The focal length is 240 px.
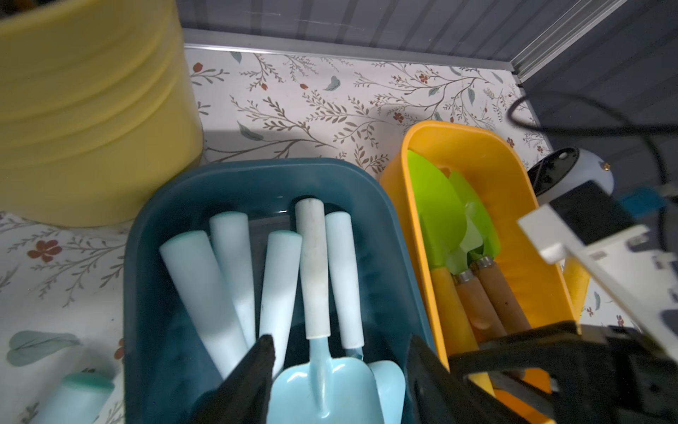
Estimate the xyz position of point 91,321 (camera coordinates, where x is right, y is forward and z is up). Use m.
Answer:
(-0.160, 0.153, -0.066)

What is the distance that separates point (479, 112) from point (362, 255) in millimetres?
310

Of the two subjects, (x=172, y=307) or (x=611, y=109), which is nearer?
(x=172, y=307)

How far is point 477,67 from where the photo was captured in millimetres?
416

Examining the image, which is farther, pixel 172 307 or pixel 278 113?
pixel 278 113

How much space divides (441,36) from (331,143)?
290 mm

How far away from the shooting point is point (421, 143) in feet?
0.783

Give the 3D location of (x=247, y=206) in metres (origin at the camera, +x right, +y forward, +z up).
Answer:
(-0.072, 0.187, 0.004)

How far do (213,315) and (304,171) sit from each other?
0.101m

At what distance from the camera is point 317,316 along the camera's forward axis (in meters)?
0.166

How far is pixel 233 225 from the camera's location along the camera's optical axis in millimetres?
164

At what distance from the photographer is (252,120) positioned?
23.1cm

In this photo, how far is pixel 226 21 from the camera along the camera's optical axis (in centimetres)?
26.4

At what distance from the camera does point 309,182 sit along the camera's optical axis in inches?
7.25

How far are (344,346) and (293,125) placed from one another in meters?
0.197

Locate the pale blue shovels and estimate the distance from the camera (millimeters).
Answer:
[312, 256], 178 millimeters

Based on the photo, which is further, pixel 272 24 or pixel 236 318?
pixel 272 24

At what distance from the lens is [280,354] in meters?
0.160
